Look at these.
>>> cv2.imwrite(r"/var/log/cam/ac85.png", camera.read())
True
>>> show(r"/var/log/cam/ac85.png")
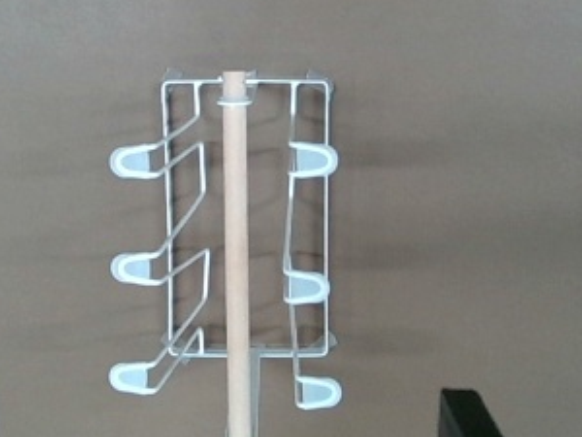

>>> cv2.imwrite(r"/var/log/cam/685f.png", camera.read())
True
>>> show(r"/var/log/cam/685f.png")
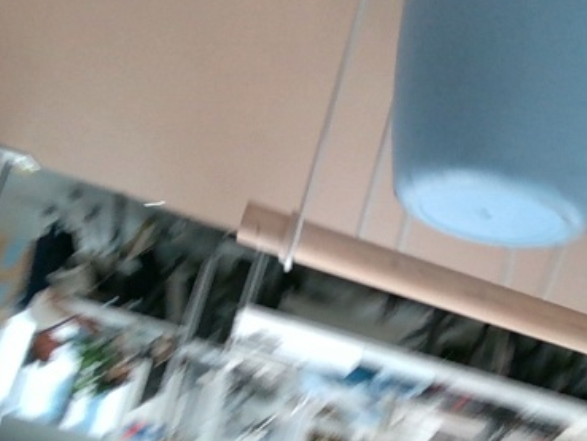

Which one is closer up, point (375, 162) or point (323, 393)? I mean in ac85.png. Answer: point (323, 393)
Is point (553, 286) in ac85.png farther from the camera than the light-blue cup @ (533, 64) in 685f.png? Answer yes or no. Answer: yes
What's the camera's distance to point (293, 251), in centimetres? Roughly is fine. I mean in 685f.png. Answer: roughly 20 centimetres
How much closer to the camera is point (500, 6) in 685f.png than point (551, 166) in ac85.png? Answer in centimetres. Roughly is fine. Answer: 47 centimetres
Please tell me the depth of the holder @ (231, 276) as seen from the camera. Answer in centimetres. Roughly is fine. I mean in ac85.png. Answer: roughly 45 centimetres
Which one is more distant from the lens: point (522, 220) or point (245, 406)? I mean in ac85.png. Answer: point (522, 220)
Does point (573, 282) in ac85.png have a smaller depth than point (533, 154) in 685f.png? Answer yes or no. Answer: no
